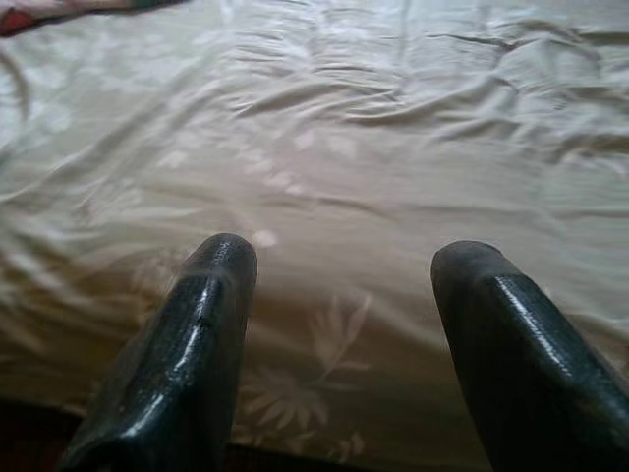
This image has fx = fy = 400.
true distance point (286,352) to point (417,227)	0.15 metres
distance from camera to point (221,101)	0.47 metres
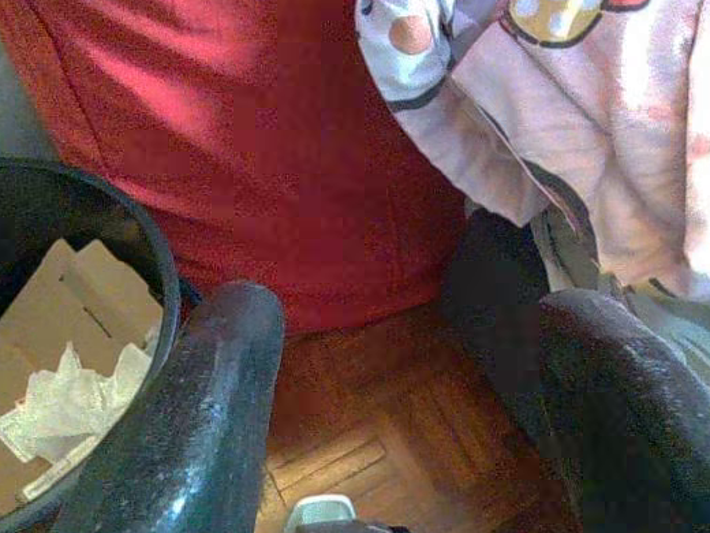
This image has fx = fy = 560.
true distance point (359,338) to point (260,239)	0.22 metres
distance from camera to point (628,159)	0.32 metres
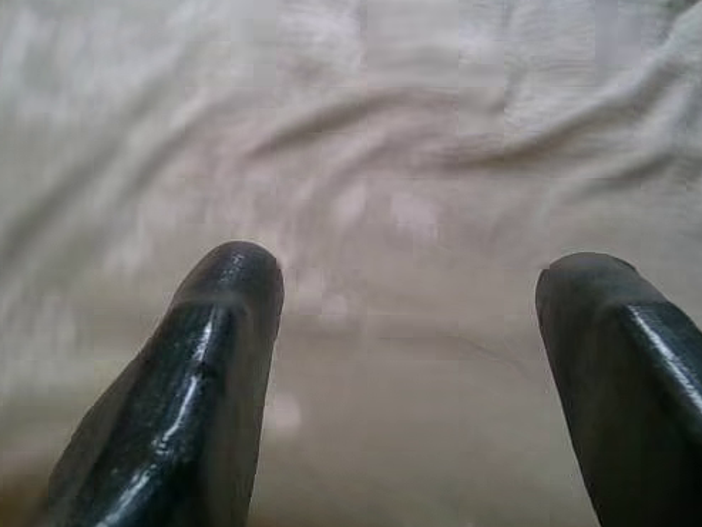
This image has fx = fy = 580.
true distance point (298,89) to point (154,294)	0.20 metres
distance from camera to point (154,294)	0.33 metres
